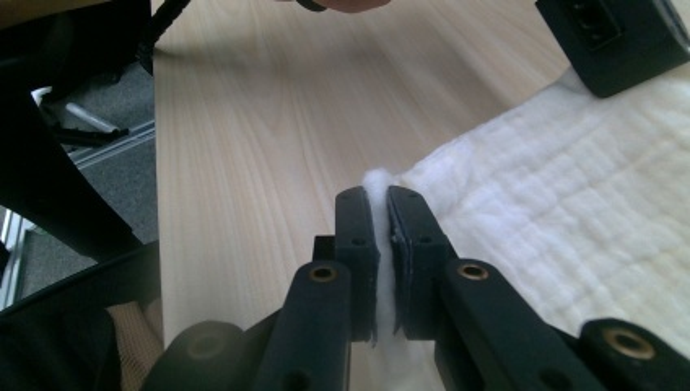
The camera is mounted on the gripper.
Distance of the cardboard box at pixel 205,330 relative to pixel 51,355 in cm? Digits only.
Can't see any cardboard box
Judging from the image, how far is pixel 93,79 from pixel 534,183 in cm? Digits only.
181.9
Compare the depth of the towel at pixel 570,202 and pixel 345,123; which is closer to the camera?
towel at pixel 570,202
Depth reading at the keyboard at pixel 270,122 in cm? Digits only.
Keyboard not visible
